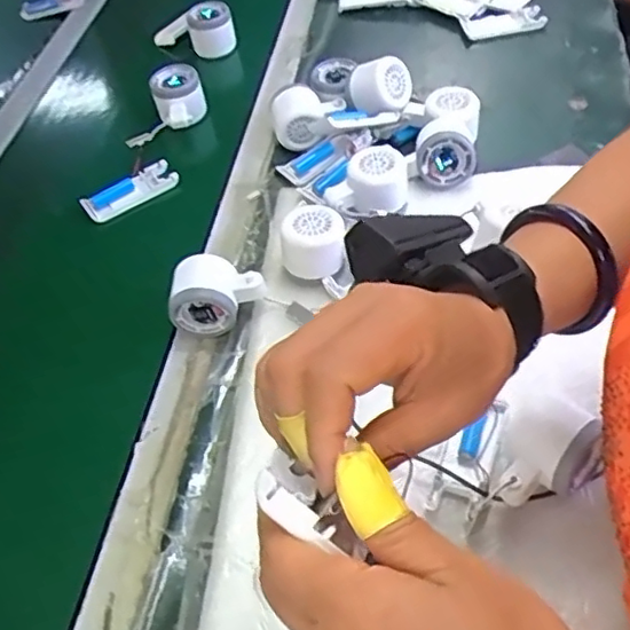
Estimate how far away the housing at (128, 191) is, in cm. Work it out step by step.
Edges: (87, 215), (176, 171)
Real size ≈ 11.1 cm
Size in the image = √((176 - 87)² + (215 - 171)²) = 99 px
Focal length ≈ 670 px
Distance from the camera = focal length · real size / size in the image = 670 · 11.1 / 99 = 75.1 cm
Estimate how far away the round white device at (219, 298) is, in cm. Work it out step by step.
Edges: (169, 294), (264, 294)
Real size ≈ 8.6 cm
Size in the image = 264 - 169 = 95 px
Distance from the camera = focal length · real size / size in the image = 670 · 8.6 / 95 = 60.7 cm
